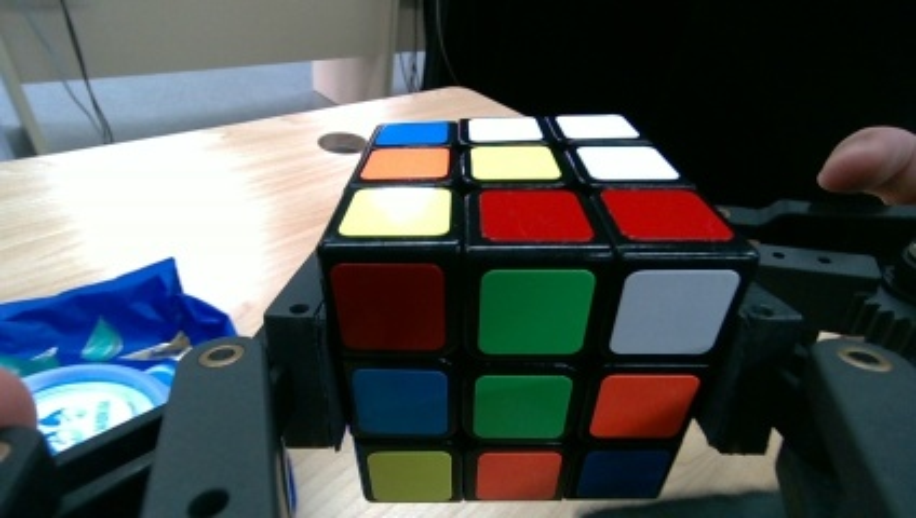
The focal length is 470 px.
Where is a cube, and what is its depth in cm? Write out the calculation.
Location: (530, 314)
Opposite edges: (328, 313), (736, 303)
Size in the image = √((736 − 328)² + (313 − 303)²) = 408 px
True size ≈ 6.1 cm
Depth = focal length × true size ÷ size in the image = 470 × 6.1 ÷ 408 = 7.0 cm
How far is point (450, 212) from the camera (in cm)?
7.3
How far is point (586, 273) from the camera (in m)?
0.067
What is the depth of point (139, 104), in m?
1.835
